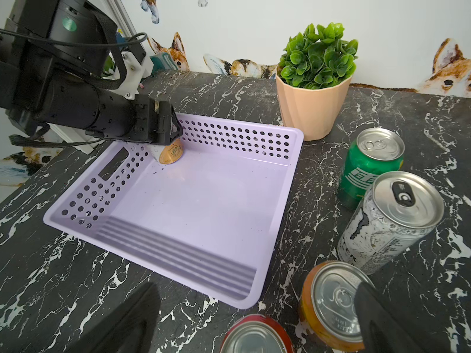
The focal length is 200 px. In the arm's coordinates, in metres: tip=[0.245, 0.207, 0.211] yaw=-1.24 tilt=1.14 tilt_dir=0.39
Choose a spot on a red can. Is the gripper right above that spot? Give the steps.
Red can: at (256, 334)
Spot straight below the gripper: (272, 316)
Error right in the image ≈ -0.012 m
Error up in the image ≈ -0.012 m
Image right, in the arm's axes = (cos(yaw), sin(yaw)) = (cos(-1.24), sin(-1.24)) = (0.325, -0.946)
Image up, in the arm's axes = (-sin(yaw), cos(yaw)) = (0.946, 0.325)
Move = error right × image right + error up × image up = -0.012 × (0.325, -0.946) + (-0.012) × (0.946, 0.325) = (-0.015, 0.007) m
New position = tip + move = (0.245, 0.207) + (-0.015, 0.007) = (0.230, 0.214) m
Length of the move = √((-0.015)² + 0.007²) = 0.017 m
Lined up (within 0.02 m)? 0.017 < 0.02, so yes
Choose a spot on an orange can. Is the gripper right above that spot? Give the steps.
Orange can: at (327, 311)
Spot straight below the gripper: (272, 316)
Error right in the image ≈ 0.045 m
Error up in the image ≈ 0.002 m
Image right, in the arm's axes = (cos(yaw), sin(yaw)) = (cos(-1.24), sin(-1.24)) = (0.325, -0.946)
Image up, in the arm's axes = (-sin(yaw), cos(yaw)) = (0.946, 0.325)
Move = error right × image right + error up × image up = 0.045 × (0.325, -0.946) + 0.002 × (0.946, 0.325) = (0.017, -0.042) m
New position = tip + move = (0.245, 0.207) + (0.017, -0.042) = (0.262, 0.165) m
Length of the move = √(0.017² + (-0.042)²) = 0.045 m
Lined up (within 0.02 m)? 0.045 ≥ 0.02, so no
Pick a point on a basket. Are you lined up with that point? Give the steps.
Basket: at (187, 217)
Spot straight below the gripper: (272, 316)
Error right in the image ≈ -0.154 m
Error up in the image ≈ 0.151 m
Image right, in the arm's axes = (cos(yaw), sin(yaw)) = (cos(-1.24), sin(-1.24)) = (0.325, -0.946)
Image up, in the arm's axes = (-sin(yaw), cos(yaw)) = (0.946, 0.325)
Move = error right × image right + error up × image up = -0.154 × (0.325, -0.946) + 0.151 × (0.946, 0.325) = (0.093, 0.195) m
New position = tip + move = (0.245, 0.207) + (0.093, 0.195) = (0.338, 0.402) m
Length of the move = √(0.093² + 0.195²) = 0.216 m
Lined up (within 0.02 m)? 0.216 ≥ 0.02, so no
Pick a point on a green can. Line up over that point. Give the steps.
Green can: at (376, 150)
Spot straight below the gripper: (272, 316)
Error right in the image ≈ 0.137 m
Error up in the image ≈ 0.161 m
Image right, in the arm's axes = (cos(yaw), sin(yaw)) = (cos(-1.24), sin(-1.24)) = (0.325, -0.946)
Image up, in the arm's axes = (-sin(yaw), cos(yaw)) = (0.946, 0.325)
Move = error right × image right + error up × image up = 0.137 × (0.325, -0.946) + 0.161 × (0.946, 0.325) = (0.197, -0.077) m
New position = tip + move = (0.245, 0.207) + (0.197, -0.077) = (0.442, 0.130) m
Length of the move = √(0.197² + (-0.077)²) = 0.212 m
Lined up before moving (within 0.02 m)? 0.212 ≥ 0.02, so no
